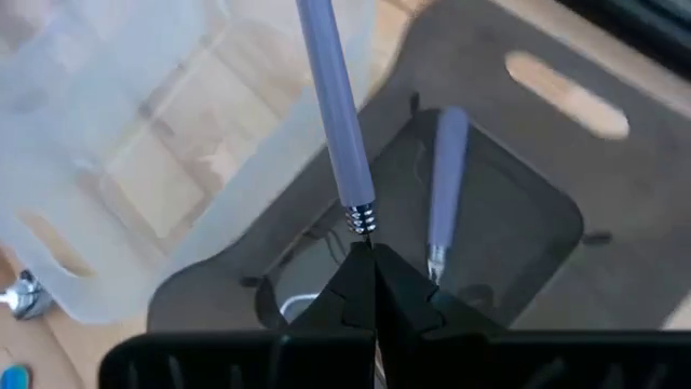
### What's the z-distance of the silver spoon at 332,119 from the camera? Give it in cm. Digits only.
9.3

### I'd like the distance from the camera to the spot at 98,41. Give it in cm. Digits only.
27.2

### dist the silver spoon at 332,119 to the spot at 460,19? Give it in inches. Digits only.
7.3

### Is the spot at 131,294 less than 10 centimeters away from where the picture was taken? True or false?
false

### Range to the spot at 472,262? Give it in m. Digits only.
0.198

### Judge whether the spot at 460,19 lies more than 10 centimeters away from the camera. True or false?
true

